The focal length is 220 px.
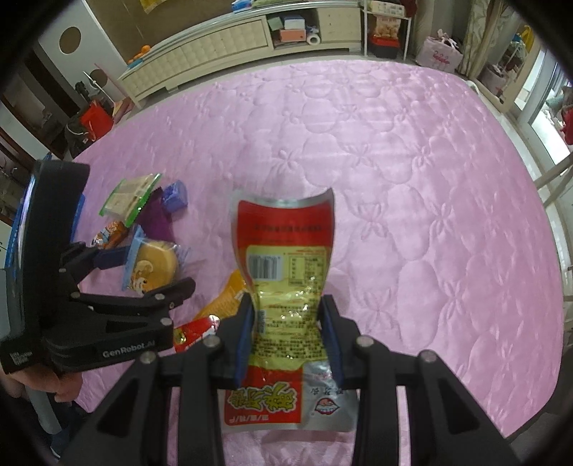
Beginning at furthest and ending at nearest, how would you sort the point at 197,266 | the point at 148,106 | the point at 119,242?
the point at 148,106, the point at 119,242, the point at 197,266

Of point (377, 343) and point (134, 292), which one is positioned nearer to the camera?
point (377, 343)

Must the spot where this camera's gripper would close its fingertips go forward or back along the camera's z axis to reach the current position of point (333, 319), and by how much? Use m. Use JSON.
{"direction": "back", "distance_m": 0.038}

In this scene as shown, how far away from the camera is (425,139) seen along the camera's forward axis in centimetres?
17.9

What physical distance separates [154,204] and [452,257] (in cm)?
27.1

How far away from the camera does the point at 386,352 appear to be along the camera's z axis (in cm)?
6.7

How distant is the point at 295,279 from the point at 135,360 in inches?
3.17

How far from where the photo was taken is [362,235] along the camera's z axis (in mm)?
159

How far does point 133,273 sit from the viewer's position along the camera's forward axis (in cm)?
15.3

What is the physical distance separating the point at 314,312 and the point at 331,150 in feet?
0.50

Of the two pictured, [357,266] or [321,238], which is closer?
[321,238]

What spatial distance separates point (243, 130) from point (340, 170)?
0.395ft

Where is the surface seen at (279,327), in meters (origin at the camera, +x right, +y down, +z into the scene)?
(-0.004, 0.039, 0.097)

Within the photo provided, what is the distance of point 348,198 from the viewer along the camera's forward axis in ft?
0.56

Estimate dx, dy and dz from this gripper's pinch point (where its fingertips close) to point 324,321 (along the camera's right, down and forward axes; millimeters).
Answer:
(16, -1, -35)

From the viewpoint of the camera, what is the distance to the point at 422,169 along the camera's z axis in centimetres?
16.8

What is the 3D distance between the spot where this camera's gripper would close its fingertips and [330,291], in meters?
0.04

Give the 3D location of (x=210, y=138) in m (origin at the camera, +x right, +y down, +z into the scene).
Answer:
(-0.091, -0.124, 0.226)

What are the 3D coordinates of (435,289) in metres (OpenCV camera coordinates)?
(0.111, 0.035, 0.136)

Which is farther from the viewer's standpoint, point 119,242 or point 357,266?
point 119,242

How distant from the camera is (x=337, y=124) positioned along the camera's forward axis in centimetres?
20.0

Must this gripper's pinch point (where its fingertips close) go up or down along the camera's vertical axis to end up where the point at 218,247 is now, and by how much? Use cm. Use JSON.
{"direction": "up", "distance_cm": 3.3}

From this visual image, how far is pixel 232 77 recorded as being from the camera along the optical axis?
0.28m

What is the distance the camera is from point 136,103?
1103 mm

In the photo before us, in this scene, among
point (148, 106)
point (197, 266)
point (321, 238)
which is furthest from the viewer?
point (148, 106)

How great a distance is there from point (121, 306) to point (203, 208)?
0.422 ft

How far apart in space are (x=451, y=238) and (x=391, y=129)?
4.93 inches
